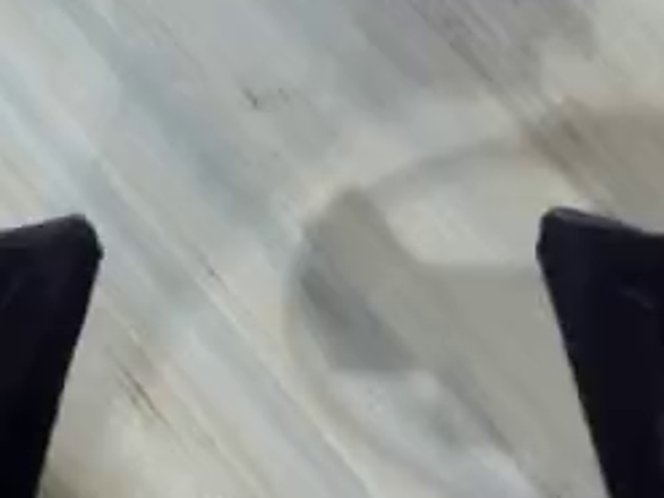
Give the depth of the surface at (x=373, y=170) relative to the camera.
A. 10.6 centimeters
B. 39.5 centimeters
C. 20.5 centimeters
B

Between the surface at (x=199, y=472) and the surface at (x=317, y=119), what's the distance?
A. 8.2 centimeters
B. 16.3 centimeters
B

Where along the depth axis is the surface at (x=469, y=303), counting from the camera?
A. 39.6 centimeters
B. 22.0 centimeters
A

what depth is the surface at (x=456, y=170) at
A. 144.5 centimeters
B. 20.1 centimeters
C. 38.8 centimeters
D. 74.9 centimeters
C

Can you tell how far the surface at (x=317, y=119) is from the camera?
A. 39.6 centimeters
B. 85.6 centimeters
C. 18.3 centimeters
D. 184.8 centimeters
A

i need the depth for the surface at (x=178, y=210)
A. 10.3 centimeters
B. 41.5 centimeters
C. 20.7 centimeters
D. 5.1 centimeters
B

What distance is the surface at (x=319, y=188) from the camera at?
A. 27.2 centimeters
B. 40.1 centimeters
B

